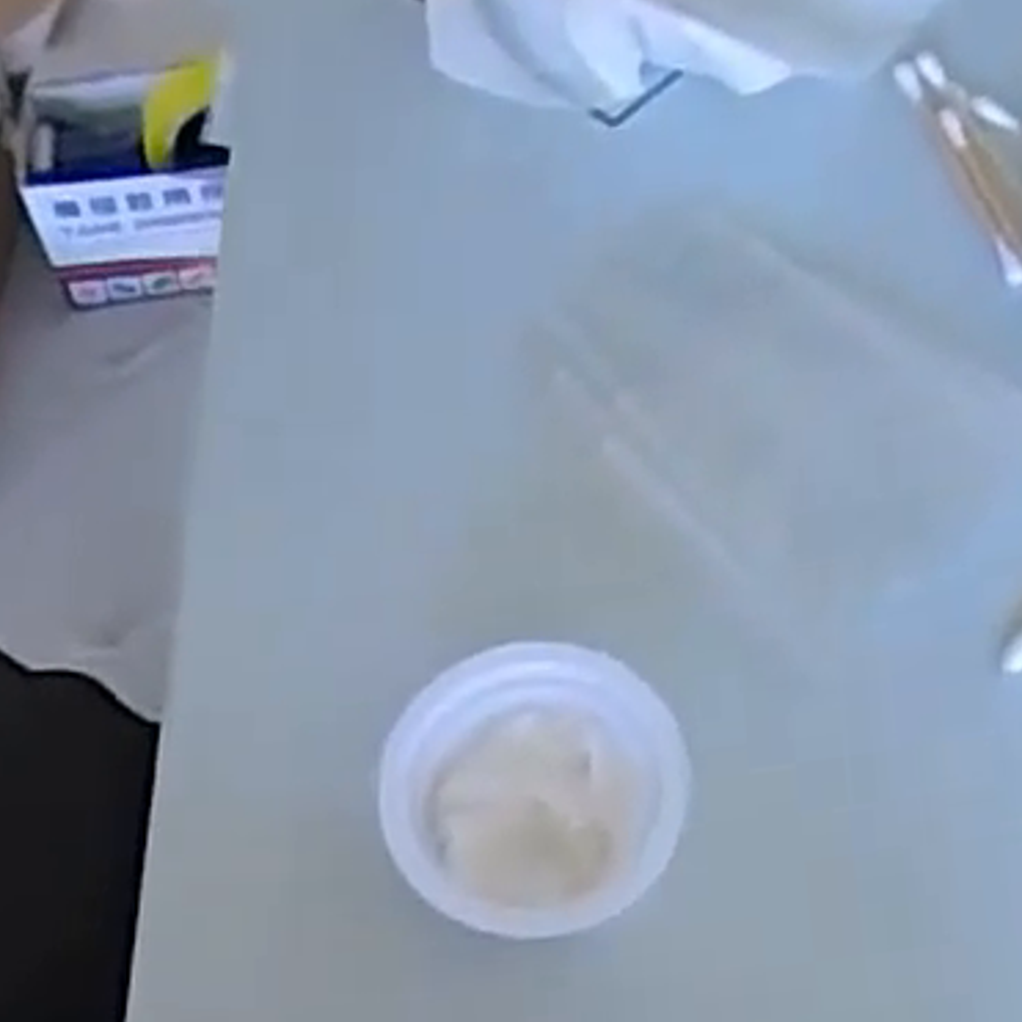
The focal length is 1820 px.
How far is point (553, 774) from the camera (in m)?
0.321
